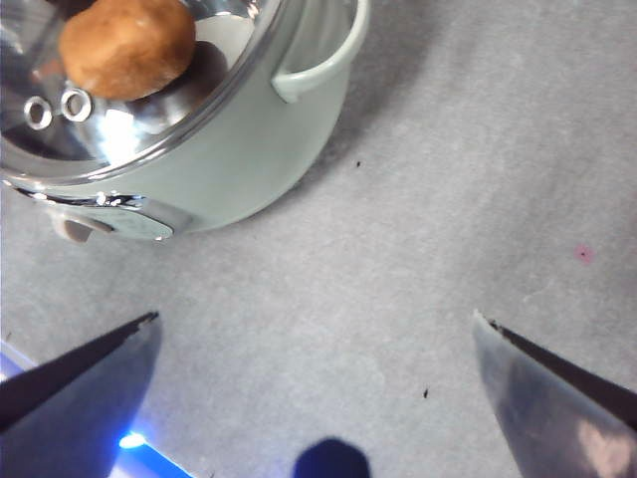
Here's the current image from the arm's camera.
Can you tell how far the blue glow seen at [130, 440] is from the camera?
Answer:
5.2 centimeters
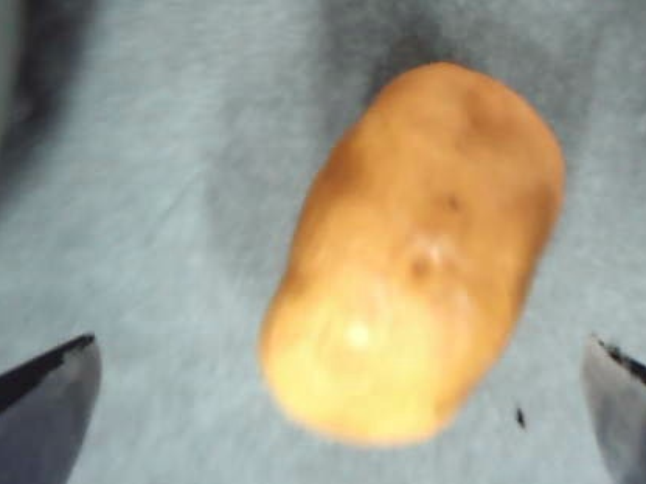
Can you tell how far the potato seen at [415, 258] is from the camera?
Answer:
14.7 centimeters
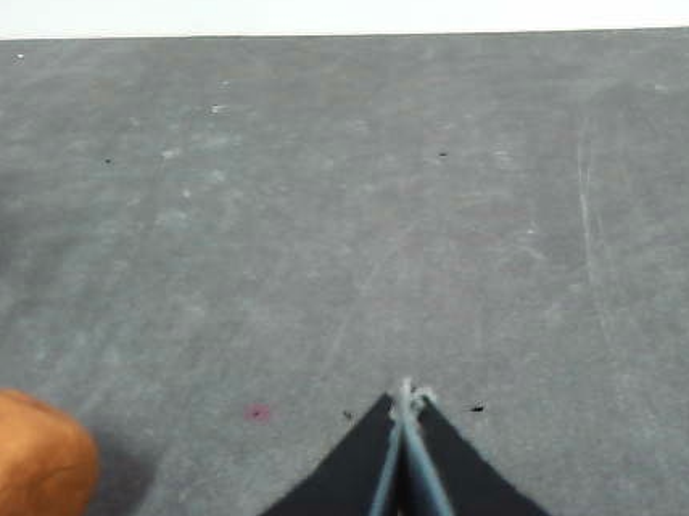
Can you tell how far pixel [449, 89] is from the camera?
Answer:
59.6 centimeters
